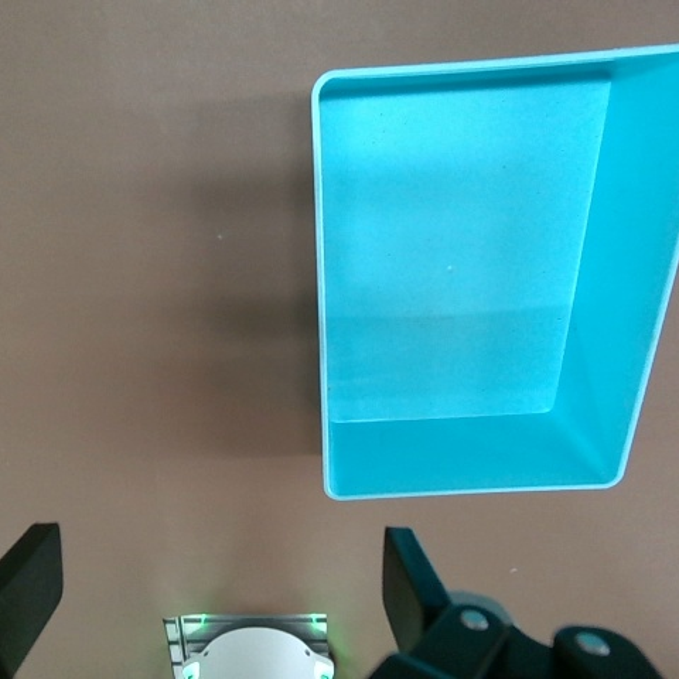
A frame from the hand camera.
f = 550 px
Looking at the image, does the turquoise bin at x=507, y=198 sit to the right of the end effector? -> Yes
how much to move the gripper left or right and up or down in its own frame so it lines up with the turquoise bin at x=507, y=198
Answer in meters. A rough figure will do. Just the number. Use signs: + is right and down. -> (0.21, -0.14)
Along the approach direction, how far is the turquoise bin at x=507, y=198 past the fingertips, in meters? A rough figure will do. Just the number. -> 0.29
